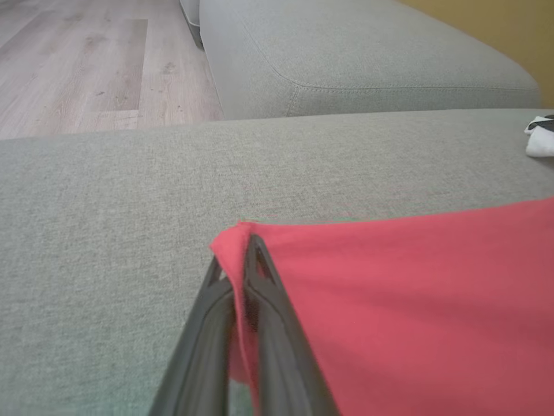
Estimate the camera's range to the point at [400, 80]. Close to 46.9 cm.
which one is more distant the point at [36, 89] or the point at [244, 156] The point at [36, 89] sits farther back.
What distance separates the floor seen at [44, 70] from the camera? Estimated at 109.0 cm.
